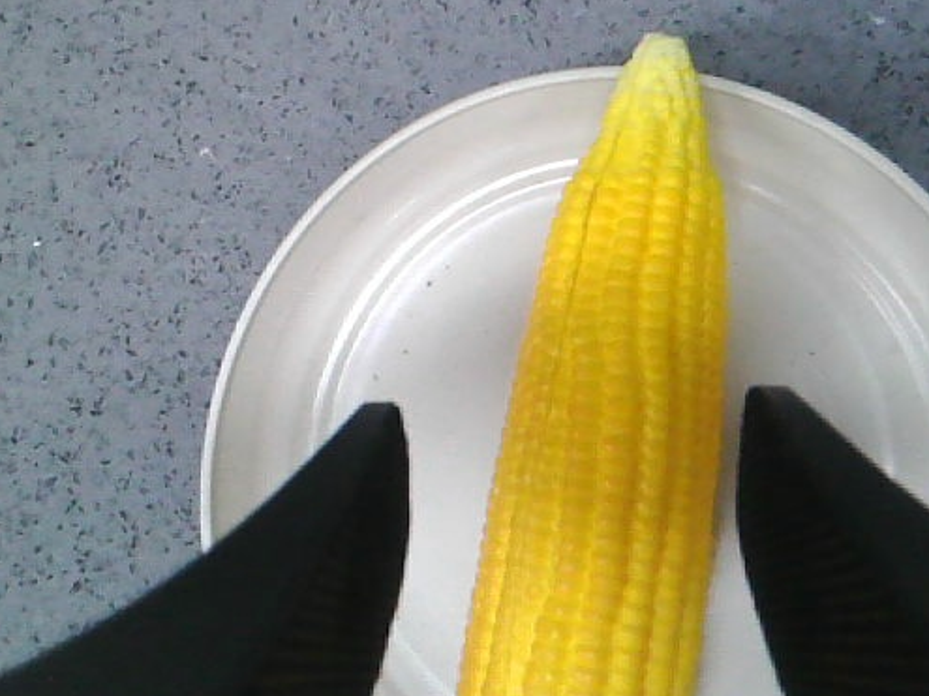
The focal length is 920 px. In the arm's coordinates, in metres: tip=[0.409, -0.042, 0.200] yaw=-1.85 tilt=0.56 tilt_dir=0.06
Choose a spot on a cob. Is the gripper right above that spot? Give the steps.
Cob: pixel (599, 526)
Where the gripper would land: (623, 435)
Error right in the image ≈ -0.004 m
Error up in the image ≈ -0.016 m
Image right, in the arm's axes = (cos(yaw), sin(yaw)) = (cos(-1.85), sin(-1.85)) = (-0.276, -0.961)
Image up, in the arm's axes = (-sin(yaw), cos(yaw)) = (0.961, -0.276)
Move = error right × image right + error up × image up = -0.004 × (-0.276, -0.961) + (-0.016) × (0.961, -0.276) = (-0.014, 0.008) m
Target = tip + move = (0.409, -0.042) + (-0.014, 0.008) = (0.395, -0.034) m
Length of the move = √((-0.014)² + 0.008²) = 0.016 m
Lined up (within 0.02 m)? 0.016 < 0.02, so yes
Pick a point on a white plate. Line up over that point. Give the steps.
White plate: pixel (395, 295)
Where the gripper would land: (623, 435)
Error right in the image ≈ -0.065 m
Error up in the image ≈ 0.032 m
Image right, in the arm's axes = (cos(yaw), sin(yaw)) = (cos(-1.85), sin(-1.85)) = (-0.276, -0.961)
Image up, in the arm's axes = (-sin(yaw), cos(yaw)) = (0.961, -0.276)
Move = error right × image right + error up × image up = -0.065 × (-0.276, -0.961) + 0.032 × (0.961, -0.276) = (0.049, 0.054) m
Target = tip + move = (0.409, -0.042) + (0.049, 0.054) = (0.458, 0.012) m
Length of the move = √(0.049² + 0.054²) = 0.073 m
Lined up before the move (within 0.02 m)? 0.073 ≥ 0.02, so no
